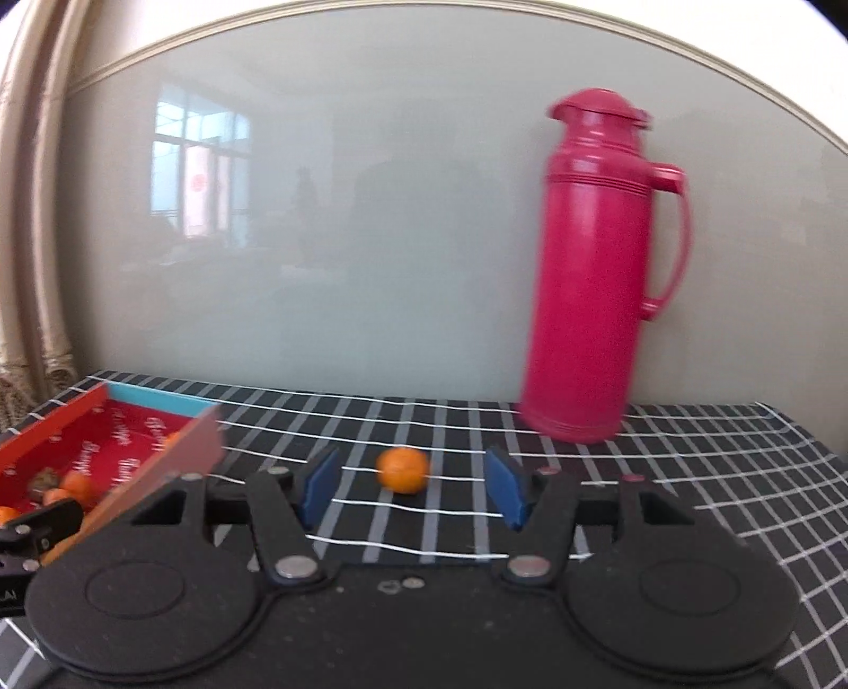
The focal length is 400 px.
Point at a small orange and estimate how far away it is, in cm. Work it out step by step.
Position in the image: (402, 467)
Edges: (378, 470), (428, 470)
Span in pixels = 428 - 378 = 50 px
Real span ~ 4.0 cm
Distance = focal length * real span / span in pixels = 400 * 4.0 / 50 = 32.0 cm
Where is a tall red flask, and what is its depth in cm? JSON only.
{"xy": [593, 302], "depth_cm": 36.1}
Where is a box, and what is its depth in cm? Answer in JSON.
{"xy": [131, 439], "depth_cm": 33.8}
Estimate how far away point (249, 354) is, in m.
0.520
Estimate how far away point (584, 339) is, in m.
0.374
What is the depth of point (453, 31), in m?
0.366
